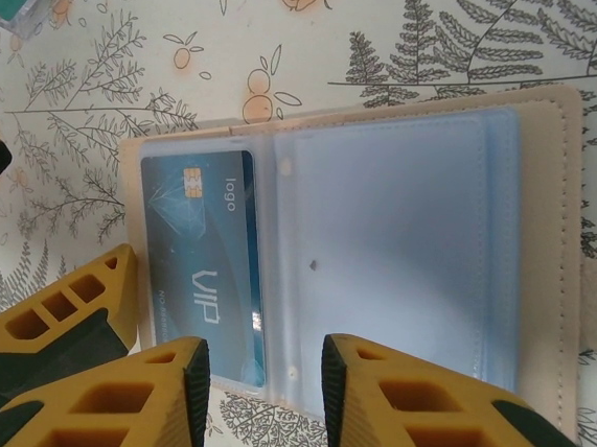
Judging by the camera view, is the blue credit card farther away than 0.033 meters from the gripper's fingertips, straight-line? Yes or no? -> Yes
To bring the blue credit card to the card holder at (545, 259), is the motion to the right or to the left in the image? -> Right
Which vertical image direction gets the gripper lined up with the card holder at (545, 259)? -> Up
Is the blue credit card at a smaller or larger distance from the camera than the card holder at (545, 259)? Say closer or farther. -> Farther
